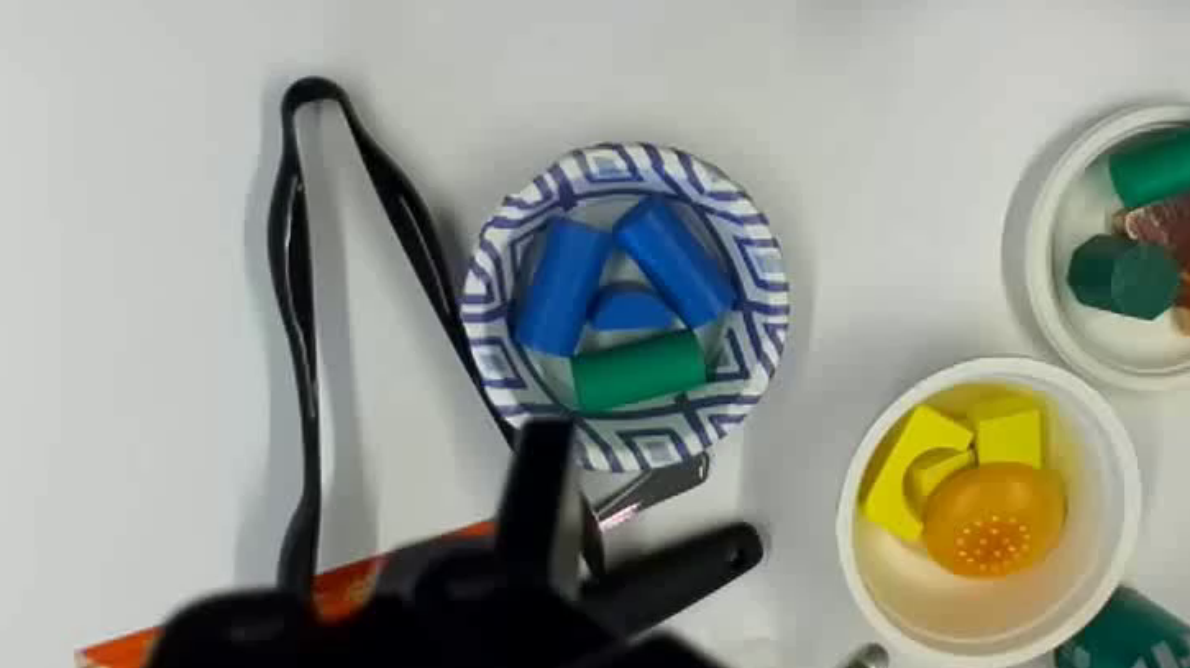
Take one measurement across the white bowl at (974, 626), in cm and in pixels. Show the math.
Actual span ≈ 15.5 cm
Edges: (866, 617), (1112, 409)
Apparent span = √((1112 − 866)² + (617 − 409)²) = 322 px
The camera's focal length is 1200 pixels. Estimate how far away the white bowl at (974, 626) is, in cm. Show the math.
Depth = focal length × actual span / apparent span = 1200 × 15.5 / 322 = 57.8 cm
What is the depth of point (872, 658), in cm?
63.5
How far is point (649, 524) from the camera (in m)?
0.605
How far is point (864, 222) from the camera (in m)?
0.600
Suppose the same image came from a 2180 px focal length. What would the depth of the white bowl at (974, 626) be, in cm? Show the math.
Depth = focal length × actual span / apparent span = 2180 × 15.5 / 322 = 104.9 cm
